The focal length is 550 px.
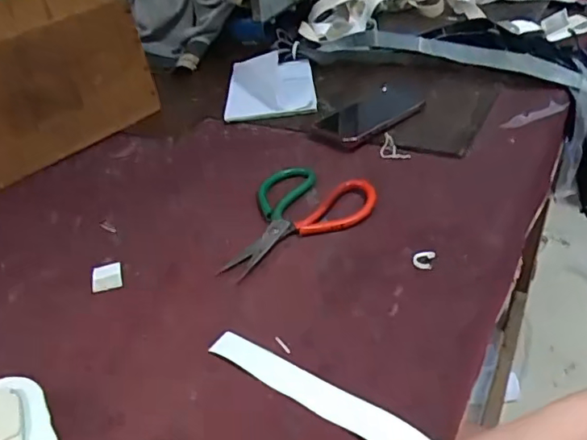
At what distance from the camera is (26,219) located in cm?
62.8

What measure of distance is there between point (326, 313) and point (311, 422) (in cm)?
10.3

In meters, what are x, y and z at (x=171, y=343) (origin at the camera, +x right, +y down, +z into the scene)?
(-0.102, 0.104, 0.456)

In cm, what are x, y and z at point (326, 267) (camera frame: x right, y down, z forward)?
(3.1, 4.5, 51.6)

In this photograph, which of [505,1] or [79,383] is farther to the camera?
[505,1]

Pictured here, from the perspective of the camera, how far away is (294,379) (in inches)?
16.38

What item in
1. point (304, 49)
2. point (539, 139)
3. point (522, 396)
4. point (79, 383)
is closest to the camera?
point (79, 383)

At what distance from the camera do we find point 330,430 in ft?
1.24

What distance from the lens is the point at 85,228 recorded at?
1.998 ft

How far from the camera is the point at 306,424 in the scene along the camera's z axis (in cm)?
38.3

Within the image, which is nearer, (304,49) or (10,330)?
(10,330)

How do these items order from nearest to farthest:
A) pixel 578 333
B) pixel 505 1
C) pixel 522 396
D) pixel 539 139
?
pixel 539 139 → pixel 505 1 → pixel 522 396 → pixel 578 333

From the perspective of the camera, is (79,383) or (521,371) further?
(521,371)

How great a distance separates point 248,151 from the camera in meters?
0.71

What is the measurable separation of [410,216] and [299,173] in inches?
5.68

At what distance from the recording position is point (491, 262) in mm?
491

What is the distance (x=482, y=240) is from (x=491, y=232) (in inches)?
0.56

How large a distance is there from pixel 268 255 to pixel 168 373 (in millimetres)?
149

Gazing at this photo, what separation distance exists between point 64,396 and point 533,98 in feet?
2.18

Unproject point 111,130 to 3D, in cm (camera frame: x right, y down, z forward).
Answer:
(-25.9, -12.7, 77.8)

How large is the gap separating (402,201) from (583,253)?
1.10m

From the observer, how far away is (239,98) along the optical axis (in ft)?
2.66

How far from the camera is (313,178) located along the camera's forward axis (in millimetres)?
628
